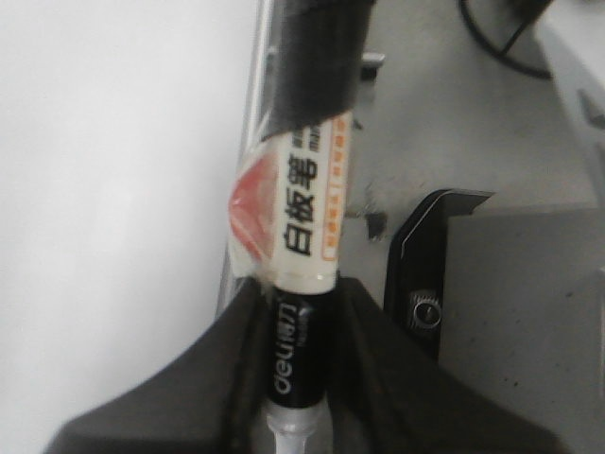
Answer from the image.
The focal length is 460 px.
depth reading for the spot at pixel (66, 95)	28 centimeters
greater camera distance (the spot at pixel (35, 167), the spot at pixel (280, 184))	the spot at pixel (35, 167)
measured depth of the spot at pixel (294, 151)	10 centimeters
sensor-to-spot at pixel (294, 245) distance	11 centimeters
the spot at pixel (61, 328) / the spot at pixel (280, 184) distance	24 centimeters
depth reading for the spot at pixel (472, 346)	69 centimeters
